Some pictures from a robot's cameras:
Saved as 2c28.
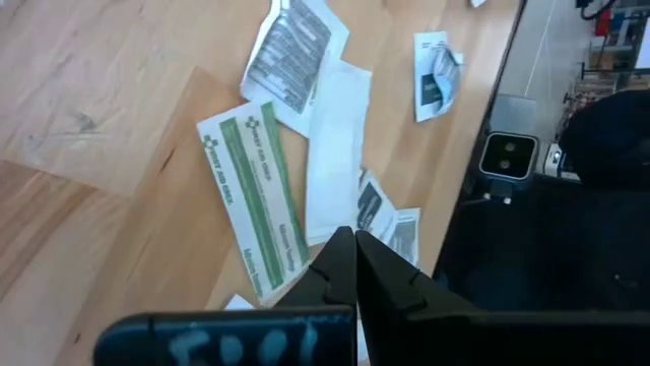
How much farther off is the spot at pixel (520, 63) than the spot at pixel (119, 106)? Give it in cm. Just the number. 223
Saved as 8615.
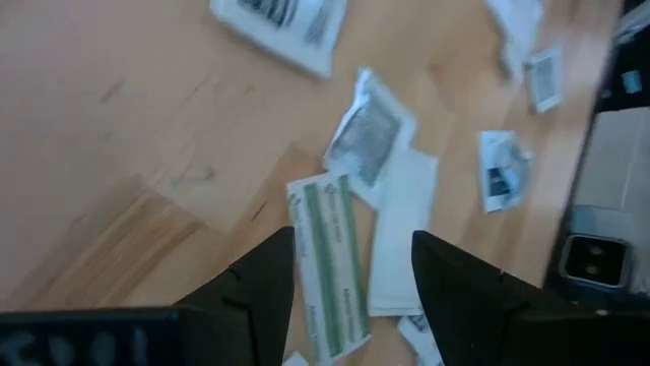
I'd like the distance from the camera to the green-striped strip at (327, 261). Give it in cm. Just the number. 15
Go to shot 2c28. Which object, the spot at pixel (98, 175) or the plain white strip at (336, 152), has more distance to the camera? plain white strip at (336, 152)
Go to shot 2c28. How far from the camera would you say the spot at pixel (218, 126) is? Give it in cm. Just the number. 12
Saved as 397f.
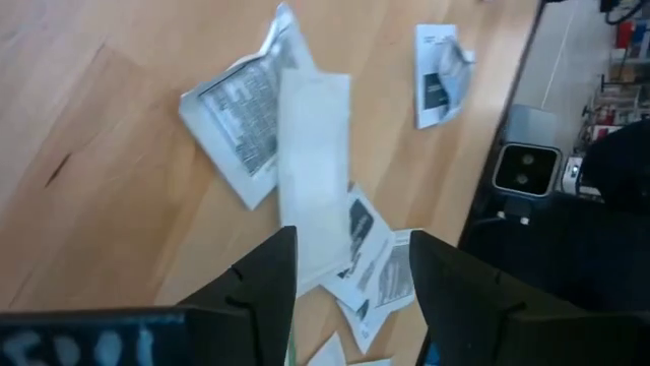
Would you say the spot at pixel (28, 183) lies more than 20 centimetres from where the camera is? No.
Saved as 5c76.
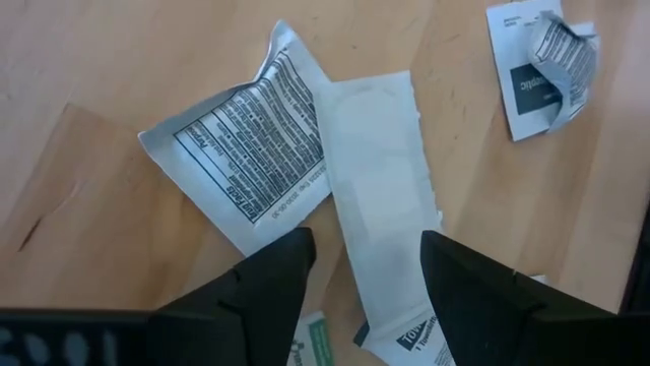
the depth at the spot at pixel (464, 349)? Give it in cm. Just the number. 8
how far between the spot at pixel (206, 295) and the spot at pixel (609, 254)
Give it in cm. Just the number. 19
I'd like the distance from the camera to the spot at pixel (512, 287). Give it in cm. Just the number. 7
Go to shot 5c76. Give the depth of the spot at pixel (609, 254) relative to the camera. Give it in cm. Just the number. 16
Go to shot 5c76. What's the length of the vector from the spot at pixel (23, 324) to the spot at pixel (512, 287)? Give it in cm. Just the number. 8
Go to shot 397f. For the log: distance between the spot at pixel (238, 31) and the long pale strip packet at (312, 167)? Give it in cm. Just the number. 6
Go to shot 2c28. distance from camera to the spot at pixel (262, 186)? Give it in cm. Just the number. 14
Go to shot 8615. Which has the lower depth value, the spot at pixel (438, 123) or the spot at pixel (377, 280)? spot at pixel (377, 280)
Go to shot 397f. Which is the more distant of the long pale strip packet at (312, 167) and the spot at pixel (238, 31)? long pale strip packet at (312, 167)
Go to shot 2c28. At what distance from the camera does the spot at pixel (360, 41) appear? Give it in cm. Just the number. 17
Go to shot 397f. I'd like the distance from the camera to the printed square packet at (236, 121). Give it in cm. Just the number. 11
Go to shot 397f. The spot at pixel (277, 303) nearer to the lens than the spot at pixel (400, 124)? Yes.
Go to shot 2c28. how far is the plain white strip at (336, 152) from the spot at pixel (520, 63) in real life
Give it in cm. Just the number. 270
